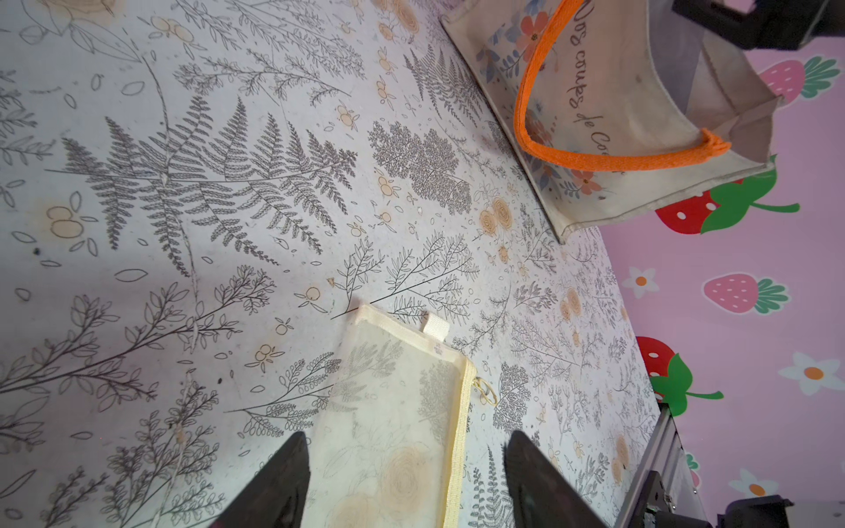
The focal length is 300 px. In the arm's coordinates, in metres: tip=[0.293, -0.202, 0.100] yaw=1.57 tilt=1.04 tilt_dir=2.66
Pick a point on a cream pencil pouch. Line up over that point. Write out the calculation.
Cream pencil pouch: at (388, 379)
Going straight down, the gripper lands at: (310, 429)
Offset right in the picture ~ 0.049 m
Offset up in the picture ~ 0.027 m
Picture right, in the arm's axes = (cos(yaw), sin(yaw)) = (cos(1.57), sin(1.57)) = (0.001, 1.000)
Picture up, in the arm's axes = (-sin(yaw), cos(yaw)) = (-1.000, 0.001)
Move = offset right * picture right + offset up * picture up = 0.049 * (0.001, 1.000) + 0.027 * (-1.000, 0.001) = (-0.027, 0.049) m
Target = tip + move = (0.293, -0.202) + (-0.027, 0.049) = (0.266, -0.153) m
Distance to move = sqrt((-0.027)**2 + 0.049**2) = 0.056 m
Lined up to begin with (within 0.02 m)? 0.056 >= 0.02, so no
